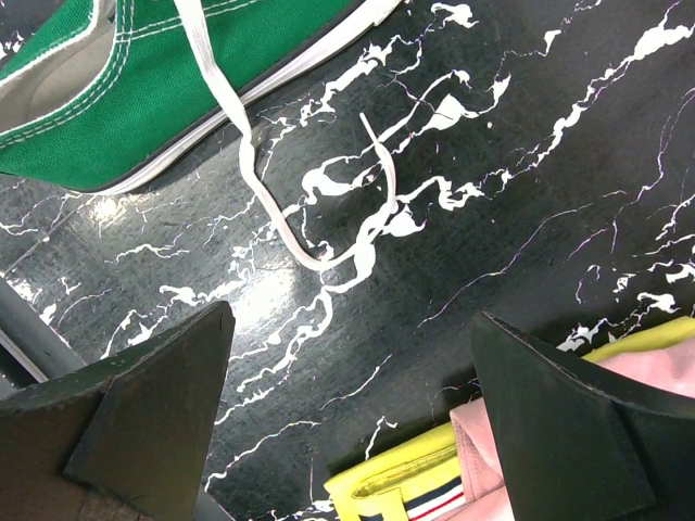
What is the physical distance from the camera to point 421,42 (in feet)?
0.706

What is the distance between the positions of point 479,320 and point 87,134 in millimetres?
177

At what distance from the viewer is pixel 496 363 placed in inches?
4.80

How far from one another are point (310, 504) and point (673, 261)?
256 mm

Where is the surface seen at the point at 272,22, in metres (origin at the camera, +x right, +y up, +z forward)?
(-0.035, 0.106, 0.184)

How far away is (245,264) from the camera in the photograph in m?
0.240

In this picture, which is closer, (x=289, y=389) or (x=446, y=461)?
(x=446, y=461)

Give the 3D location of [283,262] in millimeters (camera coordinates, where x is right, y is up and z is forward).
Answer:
(-38, 2, 238)

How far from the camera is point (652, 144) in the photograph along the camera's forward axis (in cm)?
21.9

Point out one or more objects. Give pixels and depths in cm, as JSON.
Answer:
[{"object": "yellow cloth", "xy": [396, 482], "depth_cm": 23.4}]

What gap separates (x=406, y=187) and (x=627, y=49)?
0.129 meters

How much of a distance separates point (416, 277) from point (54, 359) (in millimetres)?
225

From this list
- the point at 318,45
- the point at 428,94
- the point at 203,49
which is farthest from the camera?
the point at 428,94

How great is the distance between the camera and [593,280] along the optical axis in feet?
0.765

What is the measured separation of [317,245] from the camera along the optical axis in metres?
0.236

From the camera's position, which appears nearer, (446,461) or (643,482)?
(643,482)

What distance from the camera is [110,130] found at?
184 millimetres

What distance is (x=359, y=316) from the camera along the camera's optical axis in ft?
0.795
